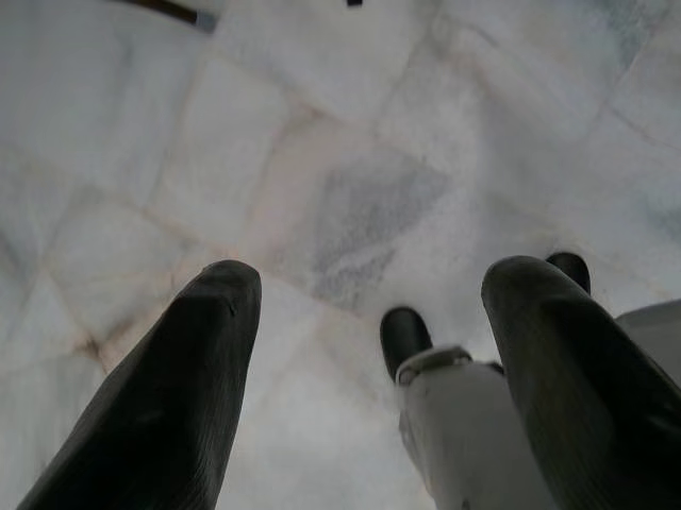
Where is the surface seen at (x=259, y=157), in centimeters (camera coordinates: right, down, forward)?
(-12.5, -14.0, 63.7)

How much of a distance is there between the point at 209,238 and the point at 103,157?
0.669 ft

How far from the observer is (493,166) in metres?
0.629

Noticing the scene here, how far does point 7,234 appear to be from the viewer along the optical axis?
2.166 ft

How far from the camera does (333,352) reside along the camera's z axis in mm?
638

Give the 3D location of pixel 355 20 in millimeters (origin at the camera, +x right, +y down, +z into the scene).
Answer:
(18, -339, 628)

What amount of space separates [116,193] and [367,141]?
386mm

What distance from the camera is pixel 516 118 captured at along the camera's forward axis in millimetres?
627

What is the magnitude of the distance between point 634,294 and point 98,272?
31.64 inches

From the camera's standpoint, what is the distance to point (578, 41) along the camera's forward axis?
622mm

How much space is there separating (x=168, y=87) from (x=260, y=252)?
0.282 m

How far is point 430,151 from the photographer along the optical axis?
24.80 inches

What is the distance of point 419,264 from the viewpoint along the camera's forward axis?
0.634 m

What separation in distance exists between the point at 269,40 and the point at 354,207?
10.87 inches

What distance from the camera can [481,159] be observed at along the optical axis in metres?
0.629

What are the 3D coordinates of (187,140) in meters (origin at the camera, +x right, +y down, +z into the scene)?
(-0.232, -0.166, 0.640)

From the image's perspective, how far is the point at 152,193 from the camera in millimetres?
645

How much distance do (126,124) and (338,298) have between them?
1.355 feet

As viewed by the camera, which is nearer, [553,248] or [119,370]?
[119,370]

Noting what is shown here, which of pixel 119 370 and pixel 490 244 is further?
pixel 490 244

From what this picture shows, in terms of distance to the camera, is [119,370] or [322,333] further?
[322,333]
